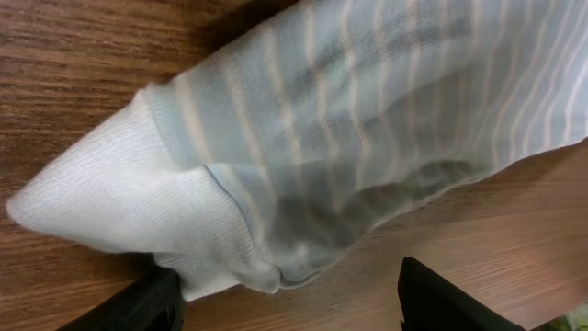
lateral correction for the striped fabric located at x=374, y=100 (inches): right by 1
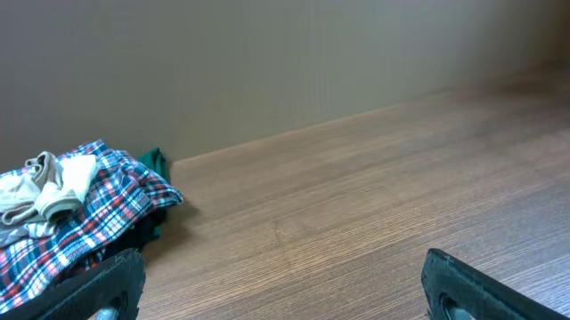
lateral correction for the striped cloth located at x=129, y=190 (inches): left by 7
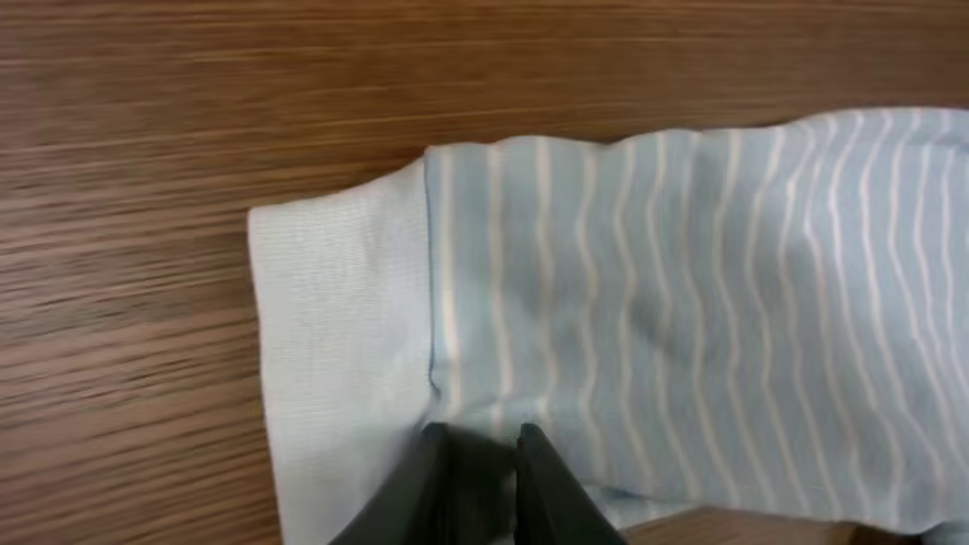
lateral correction for the striped fabric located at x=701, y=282 (inches): right by 2
